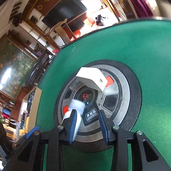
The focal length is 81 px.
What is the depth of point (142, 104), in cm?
10.6
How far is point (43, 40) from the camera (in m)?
2.209
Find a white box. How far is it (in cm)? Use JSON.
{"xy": [92, 78], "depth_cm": 13.3}
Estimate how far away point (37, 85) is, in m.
0.468
